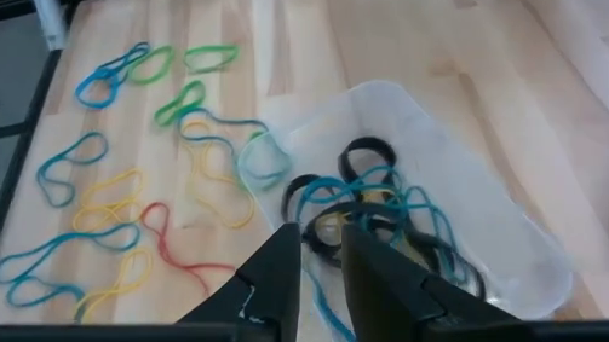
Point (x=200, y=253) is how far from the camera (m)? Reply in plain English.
The camera is 0.342 metres from point (x=200, y=253).
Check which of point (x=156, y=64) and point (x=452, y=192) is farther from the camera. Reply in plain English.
point (x=156, y=64)
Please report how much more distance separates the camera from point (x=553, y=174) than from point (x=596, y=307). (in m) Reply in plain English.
by 0.057 metres
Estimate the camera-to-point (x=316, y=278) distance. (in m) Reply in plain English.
It's 0.310 metres away.
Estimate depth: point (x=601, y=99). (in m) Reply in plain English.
0.363 metres.
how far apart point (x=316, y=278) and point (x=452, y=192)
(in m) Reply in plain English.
Roughly 0.135 metres in a straight line.
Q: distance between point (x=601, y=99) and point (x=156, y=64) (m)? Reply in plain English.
It's about 0.474 metres.
